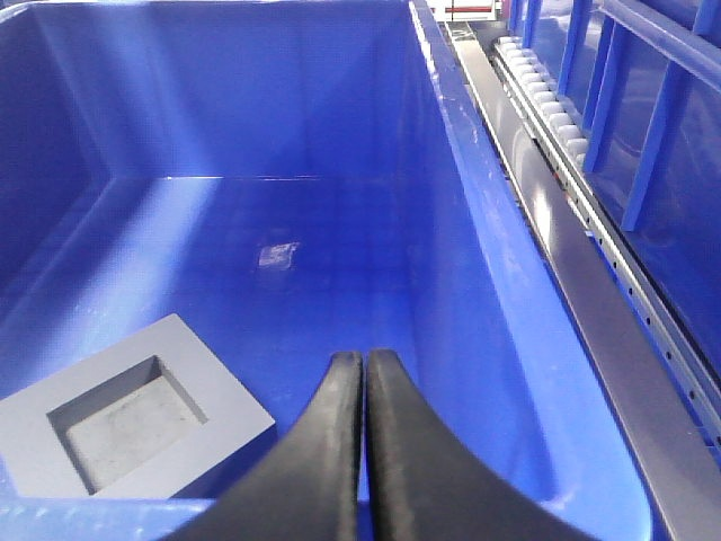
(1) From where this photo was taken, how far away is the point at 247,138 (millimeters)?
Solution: Looks like 551 mm.
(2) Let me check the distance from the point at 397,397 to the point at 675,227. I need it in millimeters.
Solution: That's roughly 397 mm.
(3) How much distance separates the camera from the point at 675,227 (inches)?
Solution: 16.4 in.
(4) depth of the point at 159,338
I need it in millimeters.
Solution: Roughly 285 mm.
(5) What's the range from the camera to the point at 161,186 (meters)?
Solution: I'd say 0.566 m.
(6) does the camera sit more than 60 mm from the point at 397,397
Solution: yes
